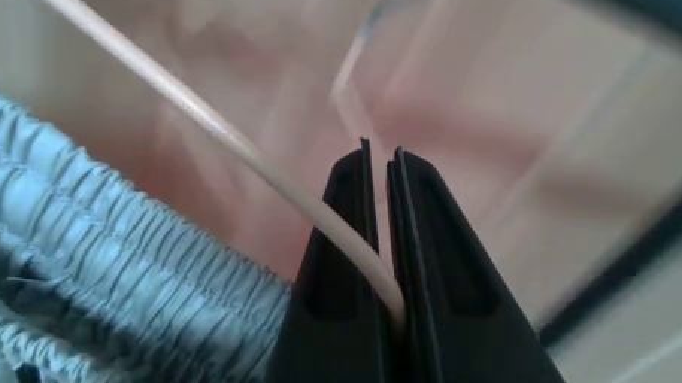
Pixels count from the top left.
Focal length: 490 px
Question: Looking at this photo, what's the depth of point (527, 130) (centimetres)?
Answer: roughly 42.2 centimetres

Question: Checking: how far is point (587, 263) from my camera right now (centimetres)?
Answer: roughly 57.2 centimetres

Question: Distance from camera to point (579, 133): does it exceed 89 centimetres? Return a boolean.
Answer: false

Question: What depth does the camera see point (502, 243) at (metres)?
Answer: roughly 0.529 metres

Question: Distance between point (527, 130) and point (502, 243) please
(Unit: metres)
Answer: roughly 0.154 metres

